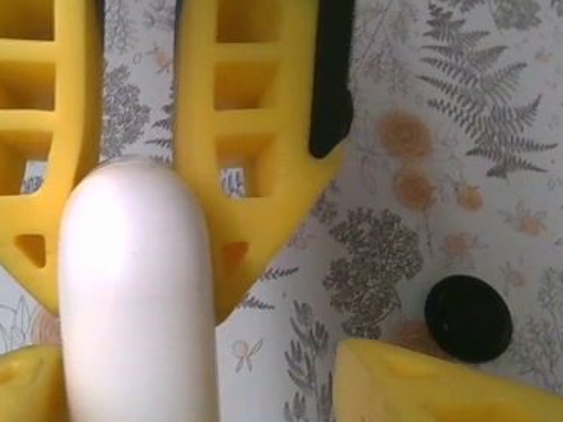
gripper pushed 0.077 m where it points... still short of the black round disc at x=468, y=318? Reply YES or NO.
YES
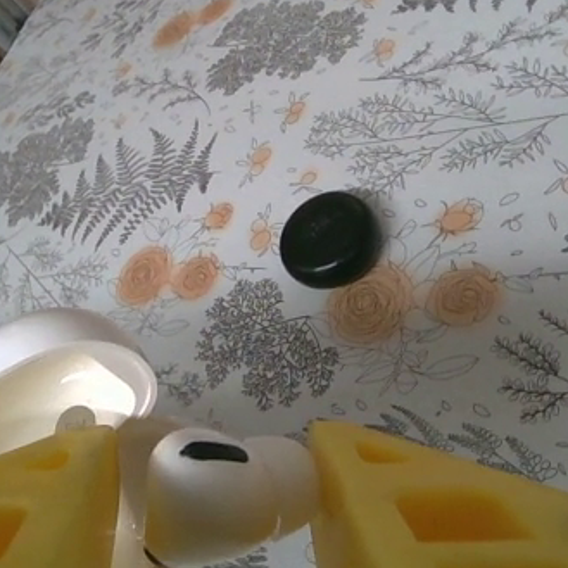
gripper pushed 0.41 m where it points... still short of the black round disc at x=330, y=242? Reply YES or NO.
NO
